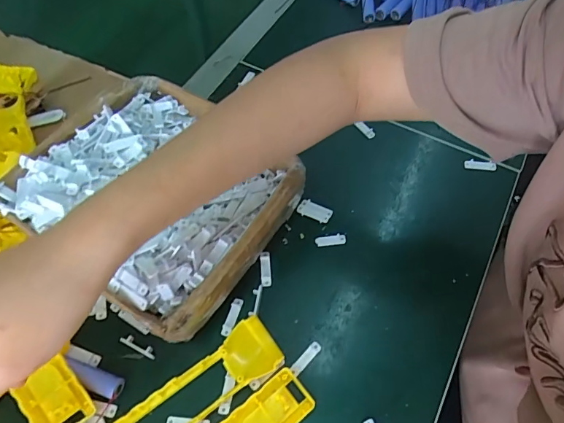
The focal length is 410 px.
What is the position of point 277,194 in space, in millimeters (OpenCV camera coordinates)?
(-4, -16, 377)

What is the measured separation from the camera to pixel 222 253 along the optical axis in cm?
36.4

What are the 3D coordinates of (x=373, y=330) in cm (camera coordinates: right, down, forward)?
(9.0, 11.6, 39.5)

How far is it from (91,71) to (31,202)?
0.284 m

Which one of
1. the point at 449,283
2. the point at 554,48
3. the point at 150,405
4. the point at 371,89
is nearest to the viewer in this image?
the point at 554,48

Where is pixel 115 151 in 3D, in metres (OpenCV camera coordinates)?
(-0.160, -0.058, 0.412)

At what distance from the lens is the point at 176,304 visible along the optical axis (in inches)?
13.70

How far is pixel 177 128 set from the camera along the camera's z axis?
0.455m

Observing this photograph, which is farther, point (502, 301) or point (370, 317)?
point (502, 301)

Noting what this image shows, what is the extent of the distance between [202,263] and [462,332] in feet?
0.851

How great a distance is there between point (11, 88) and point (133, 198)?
0.449 m

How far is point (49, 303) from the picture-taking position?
0.208 m

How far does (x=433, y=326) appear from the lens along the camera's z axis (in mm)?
396

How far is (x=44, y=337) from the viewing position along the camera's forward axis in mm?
207

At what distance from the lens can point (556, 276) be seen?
0.265 metres

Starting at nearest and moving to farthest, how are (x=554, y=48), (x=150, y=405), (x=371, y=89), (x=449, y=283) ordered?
(x=554, y=48) → (x=371, y=89) → (x=150, y=405) → (x=449, y=283)

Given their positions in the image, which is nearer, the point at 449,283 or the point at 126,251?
the point at 126,251

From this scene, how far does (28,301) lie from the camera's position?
203 mm

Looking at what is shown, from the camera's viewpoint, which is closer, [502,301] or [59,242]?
[59,242]

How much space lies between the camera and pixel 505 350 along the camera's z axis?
0.402 metres

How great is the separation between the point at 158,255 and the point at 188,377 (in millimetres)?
113

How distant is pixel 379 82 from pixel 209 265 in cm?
20.4
